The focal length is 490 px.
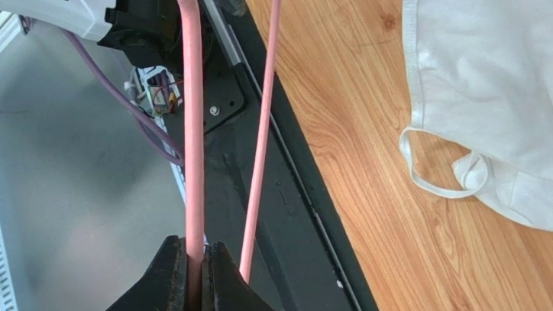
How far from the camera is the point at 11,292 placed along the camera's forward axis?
66.9 cm

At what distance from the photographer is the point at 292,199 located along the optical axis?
0.492 meters

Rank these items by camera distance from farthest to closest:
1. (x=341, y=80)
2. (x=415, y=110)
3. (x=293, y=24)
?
(x=293, y=24)
(x=341, y=80)
(x=415, y=110)

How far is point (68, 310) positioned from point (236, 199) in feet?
0.968

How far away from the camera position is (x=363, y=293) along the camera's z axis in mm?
450

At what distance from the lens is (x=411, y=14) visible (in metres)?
0.428

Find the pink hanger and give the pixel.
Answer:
(189, 121)

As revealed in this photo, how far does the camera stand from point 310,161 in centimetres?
49.6

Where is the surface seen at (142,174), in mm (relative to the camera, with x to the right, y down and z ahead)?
(-165, 23, 587)

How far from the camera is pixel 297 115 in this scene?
50.7cm

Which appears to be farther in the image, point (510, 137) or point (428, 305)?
point (428, 305)

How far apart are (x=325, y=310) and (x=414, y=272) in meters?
0.087

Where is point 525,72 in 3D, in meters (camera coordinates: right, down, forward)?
(0.178, -0.059, 0.391)

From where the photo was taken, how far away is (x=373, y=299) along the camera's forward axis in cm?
44.5

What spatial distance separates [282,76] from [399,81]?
0.386ft

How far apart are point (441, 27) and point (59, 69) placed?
526 millimetres

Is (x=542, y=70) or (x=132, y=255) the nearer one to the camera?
(x=542, y=70)

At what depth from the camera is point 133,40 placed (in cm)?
45.2
